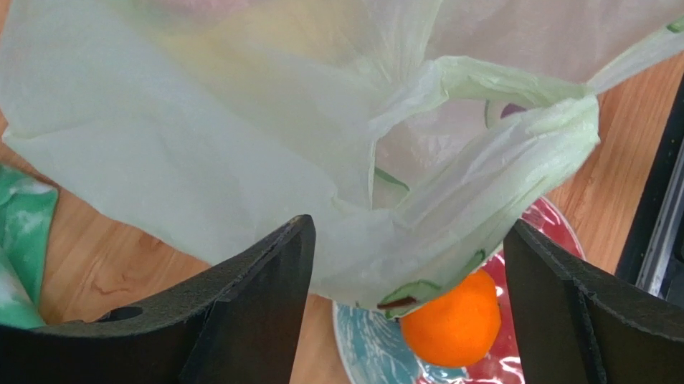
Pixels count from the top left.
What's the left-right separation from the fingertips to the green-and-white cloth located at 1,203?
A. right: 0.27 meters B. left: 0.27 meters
B. left: 0.27 meters
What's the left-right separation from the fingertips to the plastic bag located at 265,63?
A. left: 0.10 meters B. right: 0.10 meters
A. left: 0.10 meters
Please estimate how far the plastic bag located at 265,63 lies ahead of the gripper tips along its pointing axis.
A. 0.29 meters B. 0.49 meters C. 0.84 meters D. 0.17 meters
D. 0.17 meters
